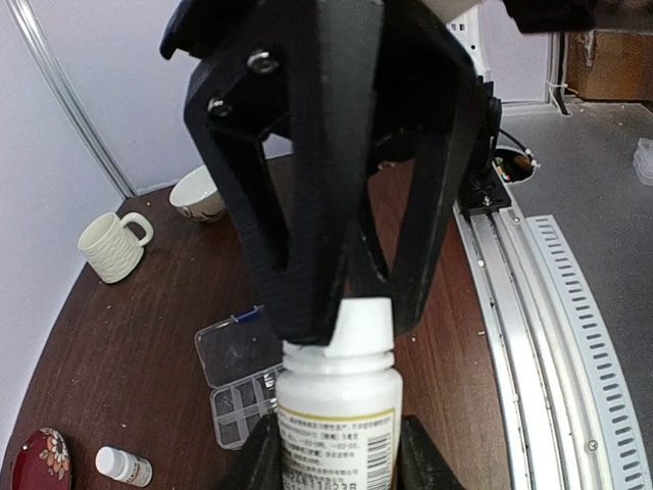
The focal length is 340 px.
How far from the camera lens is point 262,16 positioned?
64mm

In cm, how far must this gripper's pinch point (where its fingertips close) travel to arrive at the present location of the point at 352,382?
3.4

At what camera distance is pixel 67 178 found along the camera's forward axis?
1.948 ft

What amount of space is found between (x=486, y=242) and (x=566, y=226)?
0.373 ft

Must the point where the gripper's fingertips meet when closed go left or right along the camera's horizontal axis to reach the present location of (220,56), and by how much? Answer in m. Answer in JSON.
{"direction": "left", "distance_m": 0.032}

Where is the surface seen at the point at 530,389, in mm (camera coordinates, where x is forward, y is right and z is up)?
(258, 173, -120)

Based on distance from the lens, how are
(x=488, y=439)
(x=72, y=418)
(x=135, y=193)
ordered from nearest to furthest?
1. (x=488, y=439)
2. (x=72, y=418)
3. (x=135, y=193)

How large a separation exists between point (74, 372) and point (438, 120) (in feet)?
1.879

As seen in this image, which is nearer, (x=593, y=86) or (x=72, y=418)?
(x=72, y=418)

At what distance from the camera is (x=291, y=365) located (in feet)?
0.249

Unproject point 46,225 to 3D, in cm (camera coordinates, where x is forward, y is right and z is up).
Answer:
(53.0, -59.3, 6.2)

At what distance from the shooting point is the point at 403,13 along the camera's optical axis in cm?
6.8

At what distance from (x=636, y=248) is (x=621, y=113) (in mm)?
399

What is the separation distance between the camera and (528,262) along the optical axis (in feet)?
1.136

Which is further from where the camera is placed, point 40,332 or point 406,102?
point 40,332

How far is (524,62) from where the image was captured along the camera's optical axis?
1.716ft

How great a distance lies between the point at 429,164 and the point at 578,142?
0.561m

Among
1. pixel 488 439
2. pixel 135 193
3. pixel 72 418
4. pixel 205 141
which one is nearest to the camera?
pixel 205 141

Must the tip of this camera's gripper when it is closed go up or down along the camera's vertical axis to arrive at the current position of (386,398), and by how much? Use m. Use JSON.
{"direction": "up", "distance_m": 0.021}

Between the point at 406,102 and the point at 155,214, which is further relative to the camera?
the point at 155,214

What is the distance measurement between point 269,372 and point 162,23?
63.8 cm

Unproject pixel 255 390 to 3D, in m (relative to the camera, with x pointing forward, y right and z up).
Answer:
(0.330, -0.083, -0.139)

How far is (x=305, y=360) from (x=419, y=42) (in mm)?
86

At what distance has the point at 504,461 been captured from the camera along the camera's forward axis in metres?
0.226

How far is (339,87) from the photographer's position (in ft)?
0.190

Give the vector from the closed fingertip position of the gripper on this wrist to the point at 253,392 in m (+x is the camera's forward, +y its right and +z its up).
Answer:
(0.235, -0.086, -0.088)

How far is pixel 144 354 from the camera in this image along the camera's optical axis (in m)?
0.395
